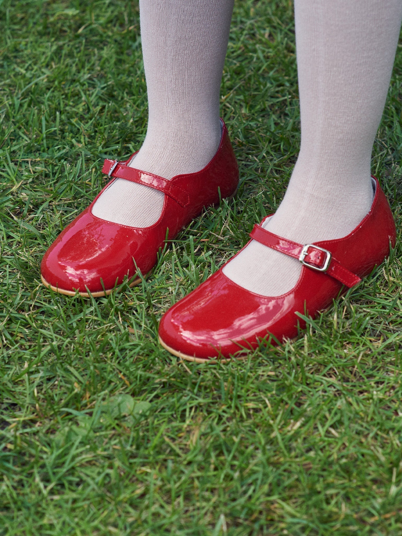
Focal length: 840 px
> Would a ruler show the shiny red leather upper seen at (273, 315) as wider than 0.06 m?
yes
